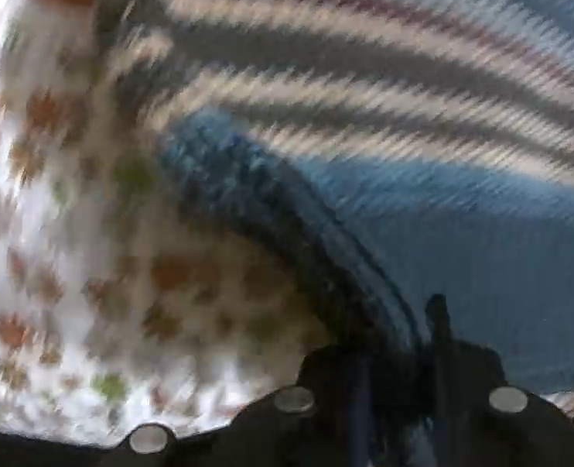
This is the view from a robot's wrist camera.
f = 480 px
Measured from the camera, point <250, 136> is 0.14 meters away.
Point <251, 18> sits 0.14 meters from the camera.
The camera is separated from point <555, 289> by 0.20 meters.
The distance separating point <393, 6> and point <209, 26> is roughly 0.07 meters.
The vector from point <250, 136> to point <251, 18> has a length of 0.04 meters.
